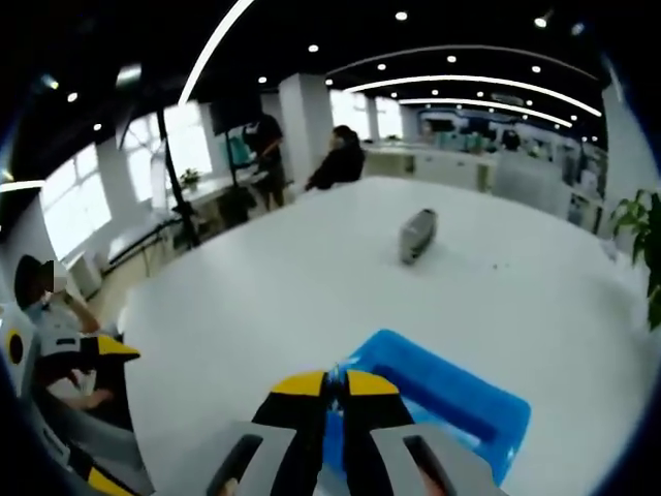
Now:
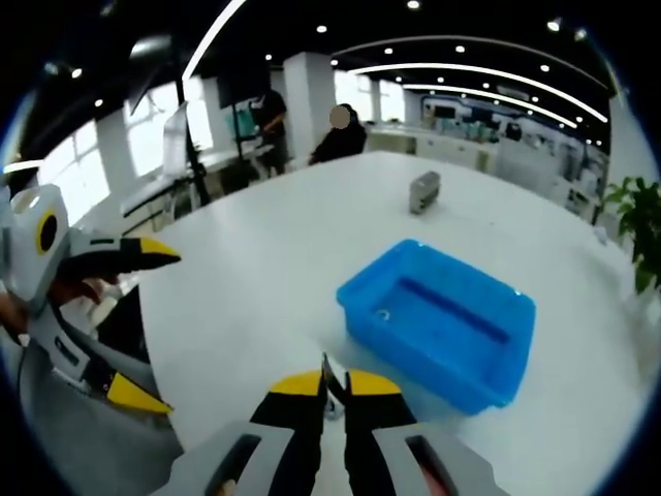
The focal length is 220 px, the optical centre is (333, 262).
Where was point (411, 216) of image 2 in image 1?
[402, 267]
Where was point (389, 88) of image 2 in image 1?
[385, 104]
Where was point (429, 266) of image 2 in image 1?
[410, 356]
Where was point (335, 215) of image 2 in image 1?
[317, 270]
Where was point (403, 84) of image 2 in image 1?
[398, 99]
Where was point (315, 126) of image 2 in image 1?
[313, 149]
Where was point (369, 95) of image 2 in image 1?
[365, 113]
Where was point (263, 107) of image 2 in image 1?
[258, 133]
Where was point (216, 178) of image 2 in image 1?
[213, 206]
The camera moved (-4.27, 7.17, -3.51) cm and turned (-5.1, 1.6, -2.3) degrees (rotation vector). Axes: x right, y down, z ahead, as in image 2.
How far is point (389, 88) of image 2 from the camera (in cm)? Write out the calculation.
Same point in image 1: (385, 104)
Lens distortion: too large to triangulate
Estimated depth: about 382.4 cm
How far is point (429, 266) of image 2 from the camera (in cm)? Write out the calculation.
Same point in image 1: (410, 356)
Lens distortion: too large to triangulate
Estimated depth: about 23.1 cm
